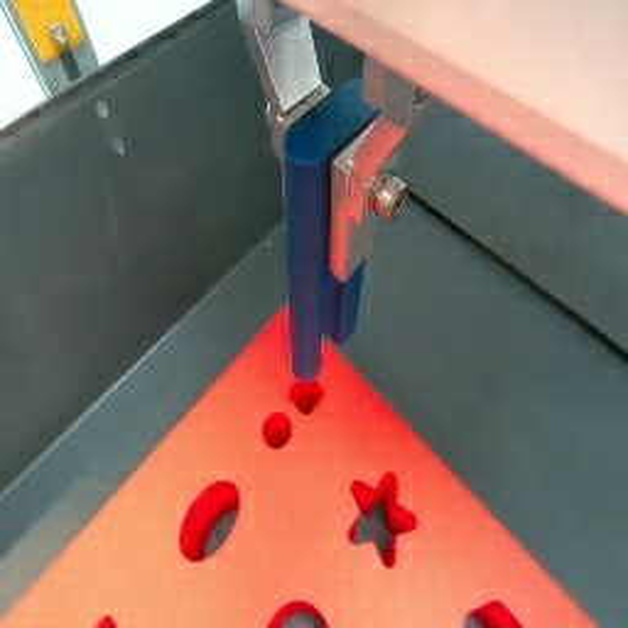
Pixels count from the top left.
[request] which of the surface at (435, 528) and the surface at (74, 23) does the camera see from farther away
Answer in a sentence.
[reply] Of the two, the surface at (435, 528) and the surface at (74, 23), the farther is the surface at (74, 23).
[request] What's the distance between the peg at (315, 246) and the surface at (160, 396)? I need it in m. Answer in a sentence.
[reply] Measured in 3D, the distance from the peg at (315, 246) to the surface at (160, 396) is 0.214 metres.
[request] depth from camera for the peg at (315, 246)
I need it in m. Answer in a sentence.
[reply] In camera coordinates, the peg at (315, 246) has a depth of 0.135 metres.
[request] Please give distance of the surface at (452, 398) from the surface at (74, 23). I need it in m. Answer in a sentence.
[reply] The segment joining the surface at (452, 398) and the surface at (74, 23) has a length of 0.337 metres.
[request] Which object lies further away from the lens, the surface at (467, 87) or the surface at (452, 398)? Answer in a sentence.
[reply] Of the surface at (467, 87) and the surface at (452, 398), the camera is farther from the surface at (452, 398).
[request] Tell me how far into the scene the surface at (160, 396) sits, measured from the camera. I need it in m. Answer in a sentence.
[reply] The depth of the surface at (160, 396) is 0.300 metres.
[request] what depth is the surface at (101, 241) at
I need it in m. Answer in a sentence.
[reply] The camera is separated from the surface at (101, 241) by 0.268 metres.
